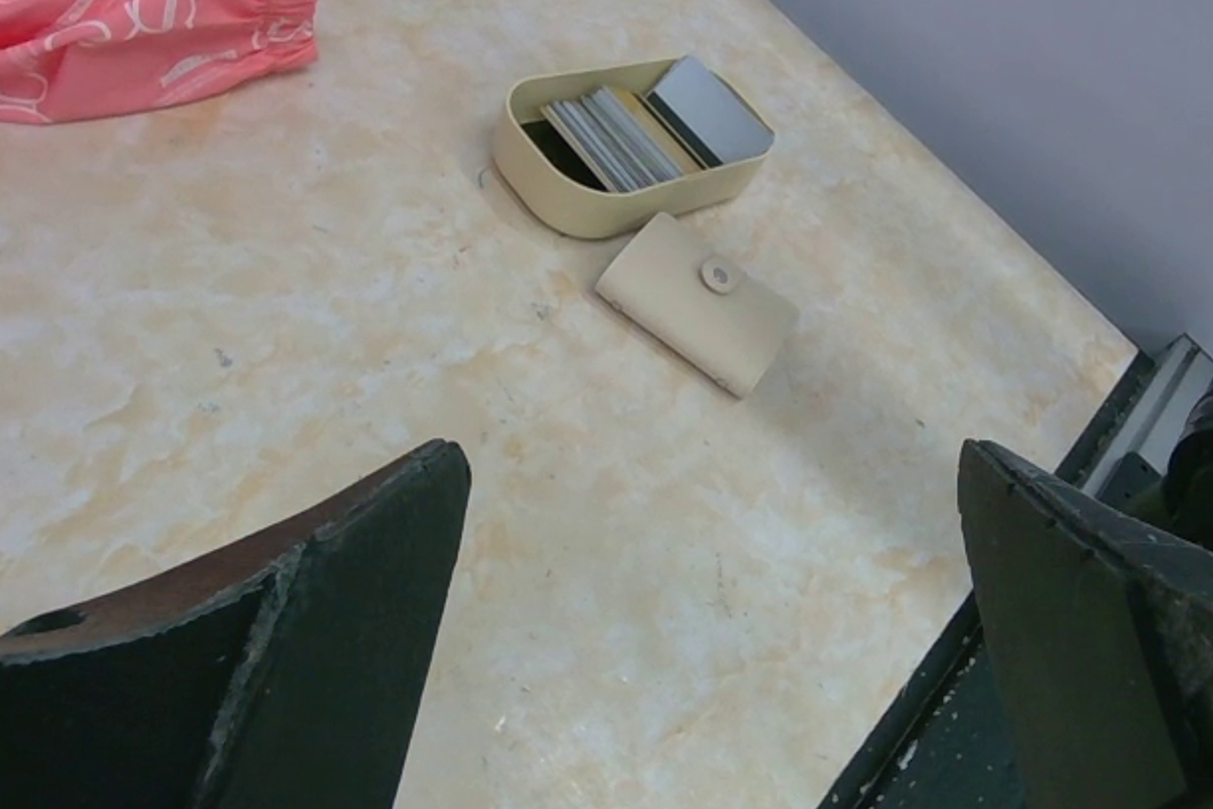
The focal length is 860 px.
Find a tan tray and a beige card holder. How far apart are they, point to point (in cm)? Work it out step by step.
Tan tray: pixel (593, 215), depth ≈ 48.4 cm
Beige card holder: pixel (686, 294), depth ≈ 48.4 cm
Gap across the image ≈ 6.9 cm
Depth gap = 48.4 - 48.4 = 0.0 cm
Distance = sqrt(gap across the image^2 + depth gap^2) = sqrt(6.9^2 + 0.0^2) = 6.9 cm
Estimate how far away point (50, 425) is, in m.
0.323
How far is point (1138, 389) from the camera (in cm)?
68.6
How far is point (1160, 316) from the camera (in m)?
0.775
